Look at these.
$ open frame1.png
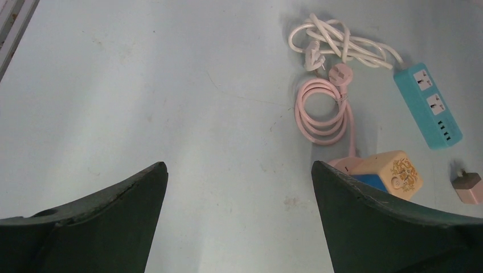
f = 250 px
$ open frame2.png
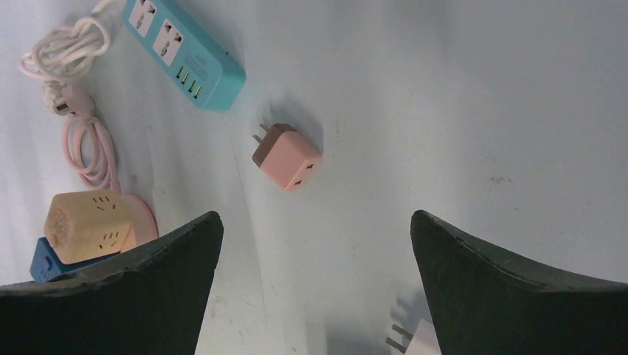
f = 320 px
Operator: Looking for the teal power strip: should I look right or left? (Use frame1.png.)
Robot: Right
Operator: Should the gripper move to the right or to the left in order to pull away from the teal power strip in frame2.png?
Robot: Right
